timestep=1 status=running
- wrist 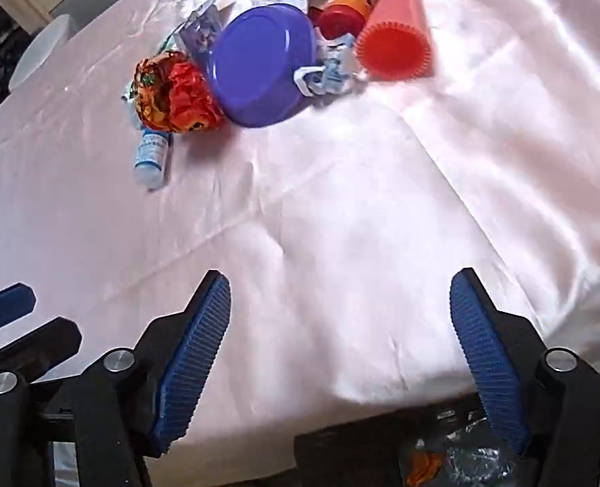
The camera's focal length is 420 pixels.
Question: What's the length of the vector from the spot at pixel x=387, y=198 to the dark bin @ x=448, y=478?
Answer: My estimate is 424 millimetres.

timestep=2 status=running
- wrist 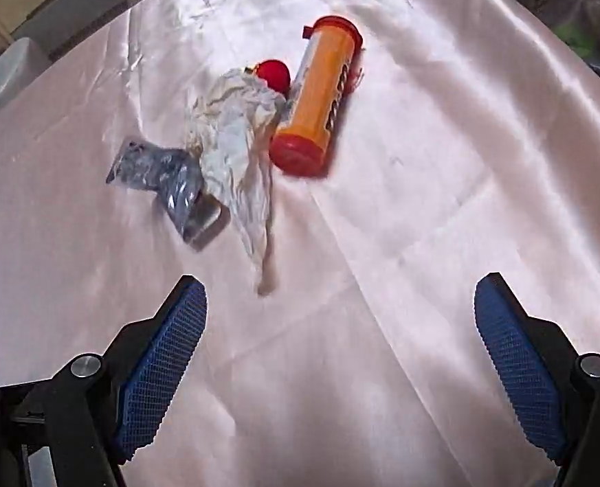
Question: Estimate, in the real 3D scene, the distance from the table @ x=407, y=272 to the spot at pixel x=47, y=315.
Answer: That's roughly 241 millimetres.

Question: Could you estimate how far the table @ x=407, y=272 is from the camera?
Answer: It's about 179 millimetres away.

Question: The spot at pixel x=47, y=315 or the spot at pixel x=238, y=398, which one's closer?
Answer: The spot at pixel x=238, y=398 is closest.

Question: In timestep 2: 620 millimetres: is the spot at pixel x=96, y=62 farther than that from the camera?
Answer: no

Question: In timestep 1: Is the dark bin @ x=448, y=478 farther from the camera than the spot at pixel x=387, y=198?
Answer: yes

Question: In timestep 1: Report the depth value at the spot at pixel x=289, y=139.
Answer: Looks like 221 millimetres.

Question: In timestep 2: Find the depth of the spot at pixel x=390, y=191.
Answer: The camera is 198 millimetres from the spot at pixel x=390, y=191.

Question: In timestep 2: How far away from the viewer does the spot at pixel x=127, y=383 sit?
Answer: It's roughly 80 millimetres from the lens.

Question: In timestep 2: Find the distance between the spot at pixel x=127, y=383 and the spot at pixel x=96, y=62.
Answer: Straight line: 424 millimetres.

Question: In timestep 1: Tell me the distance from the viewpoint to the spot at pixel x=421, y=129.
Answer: 185 millimetres.

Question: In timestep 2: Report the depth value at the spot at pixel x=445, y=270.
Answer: It's roughly 173 millimetres from the lens.

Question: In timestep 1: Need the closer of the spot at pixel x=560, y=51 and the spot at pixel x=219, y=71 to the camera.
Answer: It looks like the spot at pixel x=560, y=51 is nearer.

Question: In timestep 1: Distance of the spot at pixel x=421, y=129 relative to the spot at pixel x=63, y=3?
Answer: ~1670 millimetres

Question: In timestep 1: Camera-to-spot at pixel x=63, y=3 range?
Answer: Looks like 1249 millimetres.

